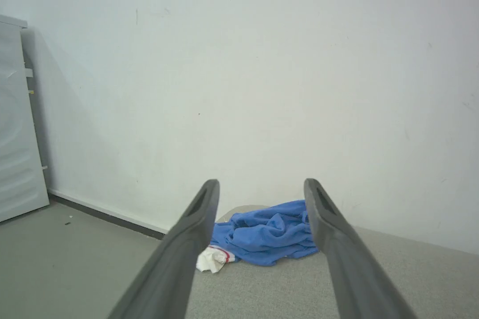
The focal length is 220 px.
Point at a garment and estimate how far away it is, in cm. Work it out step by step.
Location: (264, 232)
Opposite edges: (256, 210), (268, 266)
Size in pixels = √((268 − 256)² + (266 − 210)²) = 57 px
Real size ≈ 9.4 cm
Depth = focal length × real size / size in pixels = 220 × 9.4 / 57 = 36.3 cm
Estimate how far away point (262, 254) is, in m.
0.363
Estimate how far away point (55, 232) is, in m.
0.987
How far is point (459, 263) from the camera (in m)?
0.397
